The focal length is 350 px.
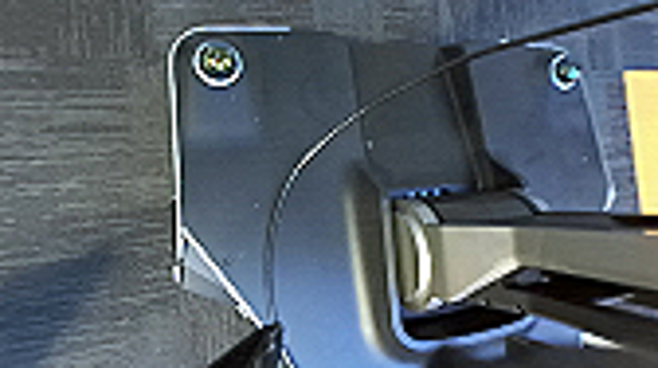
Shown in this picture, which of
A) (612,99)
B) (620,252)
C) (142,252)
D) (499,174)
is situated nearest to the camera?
(620,252)

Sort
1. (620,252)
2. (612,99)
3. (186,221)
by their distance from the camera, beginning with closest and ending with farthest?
(620,252)
(186,221)
(612,99)

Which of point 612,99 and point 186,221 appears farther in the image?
point 612,99

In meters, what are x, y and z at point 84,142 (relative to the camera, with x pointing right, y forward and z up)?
(-0.416, 0.605, 0.088)

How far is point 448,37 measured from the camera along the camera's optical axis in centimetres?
84.3

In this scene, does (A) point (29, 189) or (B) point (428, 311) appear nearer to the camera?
(B) point (428, 311)

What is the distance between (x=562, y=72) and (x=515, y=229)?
0.436 metres

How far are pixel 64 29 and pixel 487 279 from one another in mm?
749

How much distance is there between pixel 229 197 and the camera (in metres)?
0.397

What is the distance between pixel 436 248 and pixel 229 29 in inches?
13.85

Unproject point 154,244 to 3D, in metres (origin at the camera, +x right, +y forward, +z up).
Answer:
(-0.306, 0.633, -0.092)

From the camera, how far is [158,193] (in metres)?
0.638

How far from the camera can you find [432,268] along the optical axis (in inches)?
13.87

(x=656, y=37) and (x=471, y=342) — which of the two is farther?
(x=656, y=37)

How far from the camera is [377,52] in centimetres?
53.9

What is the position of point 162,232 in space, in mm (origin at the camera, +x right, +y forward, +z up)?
(-294, 637, -71)

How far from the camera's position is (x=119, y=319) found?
612 mm

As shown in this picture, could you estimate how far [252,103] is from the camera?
420 mm

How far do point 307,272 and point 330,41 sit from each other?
30.4cm

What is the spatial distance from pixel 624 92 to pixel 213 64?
1.168 meters

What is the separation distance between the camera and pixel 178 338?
640 mm

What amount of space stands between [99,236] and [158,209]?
4.12 inches

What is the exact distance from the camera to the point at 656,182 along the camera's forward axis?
3.271 ft
